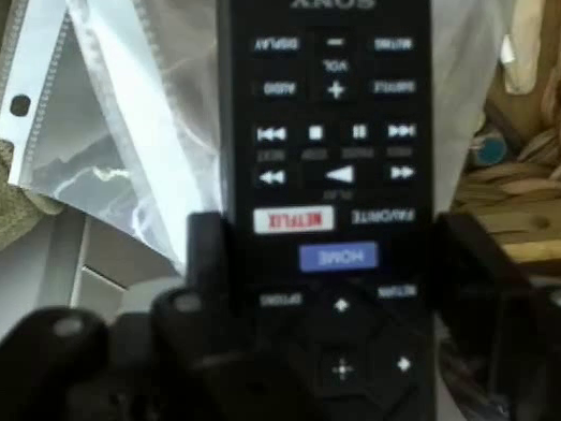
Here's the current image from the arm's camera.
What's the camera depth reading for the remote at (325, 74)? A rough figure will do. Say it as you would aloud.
one hundred fifty-six millimetres
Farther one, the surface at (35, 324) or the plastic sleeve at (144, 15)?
the plastic sleeve at (144, 15)
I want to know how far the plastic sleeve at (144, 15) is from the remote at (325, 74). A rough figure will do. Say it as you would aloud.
forty-four millimetres
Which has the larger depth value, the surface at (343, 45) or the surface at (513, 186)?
the surface at (513, 186)
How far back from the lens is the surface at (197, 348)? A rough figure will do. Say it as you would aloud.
one hundred eleven millimetres
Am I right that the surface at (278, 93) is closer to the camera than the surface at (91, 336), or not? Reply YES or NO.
NO
